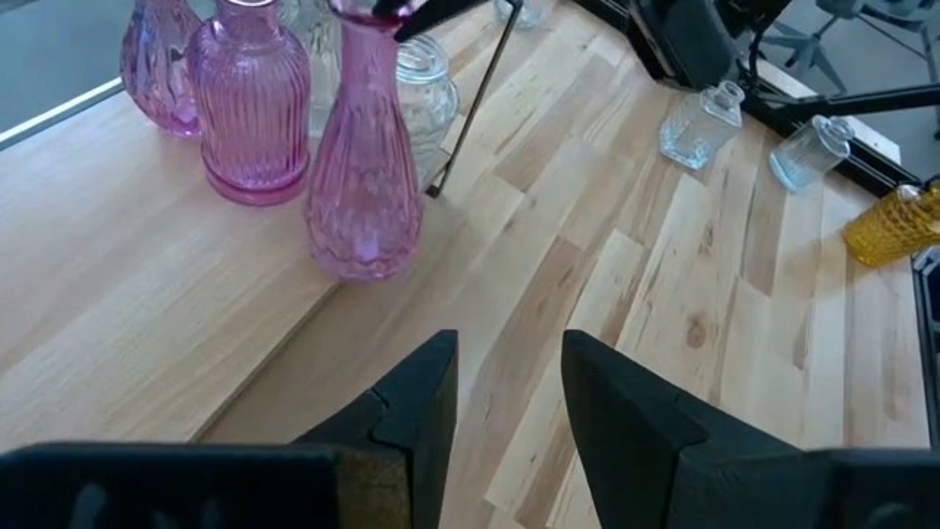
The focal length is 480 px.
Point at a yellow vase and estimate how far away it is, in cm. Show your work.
Pixel: (896, 228)
Opposite edges: (886, 197), (908, 254)
Size in the image = sqrt((908 - 886)**2 + (254 - 197)**2) = 61 px
Actual size ~ 7.0 cm
Distance = focal length * actual size / size in the image = 480 * 7.0 / 61 = 55.1 cm
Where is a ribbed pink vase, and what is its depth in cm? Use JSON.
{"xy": [250, 66], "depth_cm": 23.5}
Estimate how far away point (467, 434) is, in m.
0.32
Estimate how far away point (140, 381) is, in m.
0.24
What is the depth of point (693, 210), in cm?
51.5
